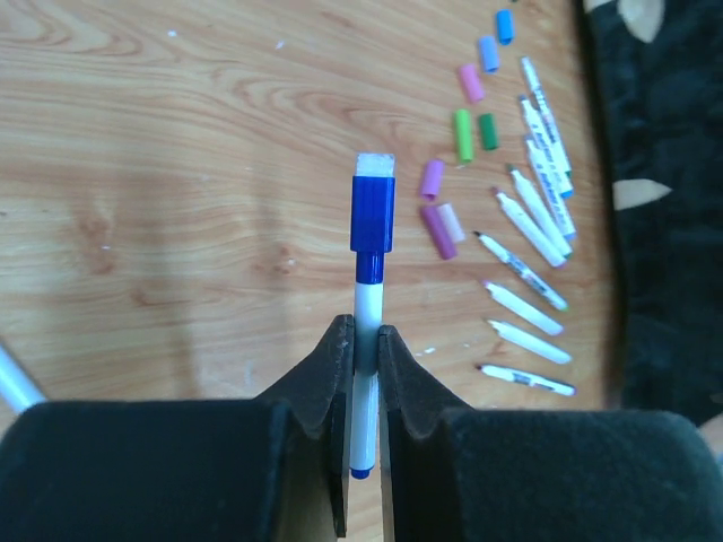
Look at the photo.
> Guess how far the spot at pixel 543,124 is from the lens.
Roughly 0.442 meters.
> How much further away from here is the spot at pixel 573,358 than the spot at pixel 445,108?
The gap is 0.061 meters.
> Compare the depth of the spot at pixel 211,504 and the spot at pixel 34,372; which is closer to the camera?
Closer: the spot at pixel 211,504
